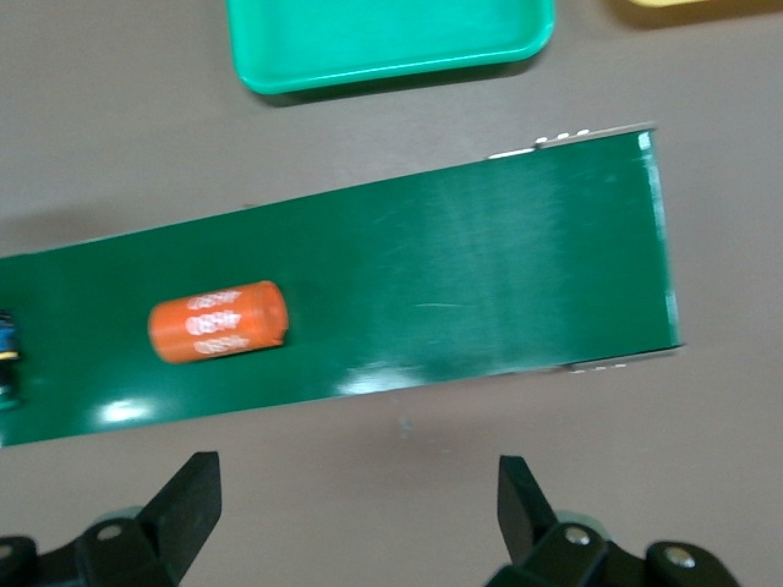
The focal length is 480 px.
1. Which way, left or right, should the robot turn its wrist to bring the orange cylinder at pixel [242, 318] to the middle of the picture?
left
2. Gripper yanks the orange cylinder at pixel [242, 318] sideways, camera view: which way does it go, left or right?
right
